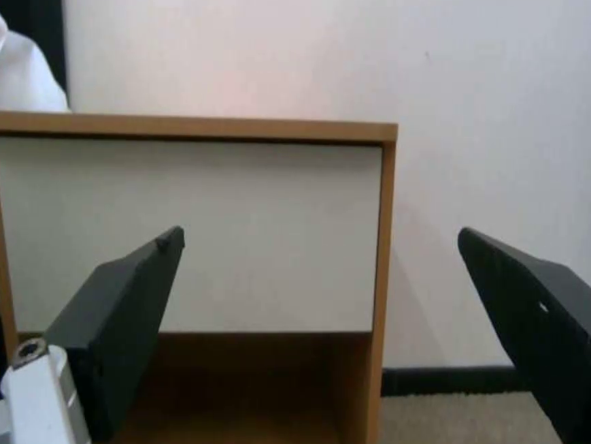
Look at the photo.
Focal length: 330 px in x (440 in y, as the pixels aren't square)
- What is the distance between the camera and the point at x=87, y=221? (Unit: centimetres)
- 30.7 centimetres
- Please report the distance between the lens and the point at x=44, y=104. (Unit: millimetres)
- 486 millimetres
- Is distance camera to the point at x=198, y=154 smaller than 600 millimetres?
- yes
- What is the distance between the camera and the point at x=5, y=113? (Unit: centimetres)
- 27.9 centimetres
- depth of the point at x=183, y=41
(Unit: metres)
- 0.598 metres
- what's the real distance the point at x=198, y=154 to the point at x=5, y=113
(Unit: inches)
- 6.5 inches
